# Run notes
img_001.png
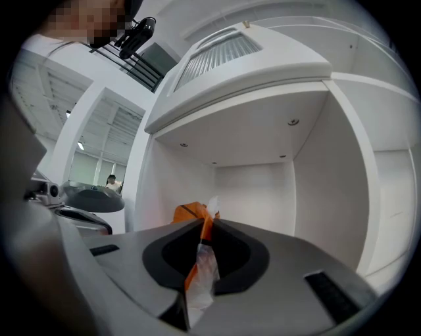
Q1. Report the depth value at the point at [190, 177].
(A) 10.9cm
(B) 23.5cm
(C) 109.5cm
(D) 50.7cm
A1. (B) 23.5cm

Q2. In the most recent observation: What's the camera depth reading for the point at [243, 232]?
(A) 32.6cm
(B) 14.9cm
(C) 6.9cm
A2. (C) 6.9cm

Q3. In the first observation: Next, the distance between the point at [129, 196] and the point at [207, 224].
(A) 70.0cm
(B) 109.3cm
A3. (B) 109.3cm

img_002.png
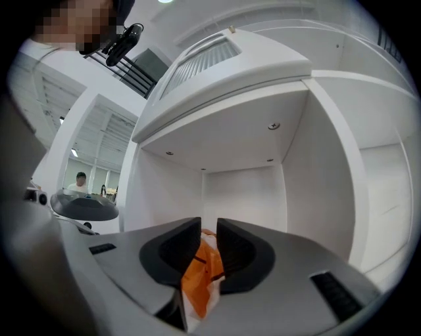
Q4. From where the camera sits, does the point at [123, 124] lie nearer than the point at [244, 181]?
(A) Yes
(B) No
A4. (B) No

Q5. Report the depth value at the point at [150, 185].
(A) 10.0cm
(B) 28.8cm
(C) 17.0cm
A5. (C) 17.0cm

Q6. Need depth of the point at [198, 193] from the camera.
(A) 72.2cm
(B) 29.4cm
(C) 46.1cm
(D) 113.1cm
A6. (B) 29.4cm

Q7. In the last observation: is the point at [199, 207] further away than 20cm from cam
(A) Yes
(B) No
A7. (A) Yes

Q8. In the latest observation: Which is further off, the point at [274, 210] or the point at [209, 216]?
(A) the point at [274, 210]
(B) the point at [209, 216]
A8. (B) the point at [209, 216]

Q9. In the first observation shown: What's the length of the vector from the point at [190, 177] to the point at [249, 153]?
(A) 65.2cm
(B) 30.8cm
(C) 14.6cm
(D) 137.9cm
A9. (C) 14.6cm

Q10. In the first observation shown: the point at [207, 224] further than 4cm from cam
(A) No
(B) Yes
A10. (B) Yes

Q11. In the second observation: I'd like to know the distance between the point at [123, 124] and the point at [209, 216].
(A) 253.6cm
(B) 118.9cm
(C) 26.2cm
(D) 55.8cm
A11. (A) 253.6cm

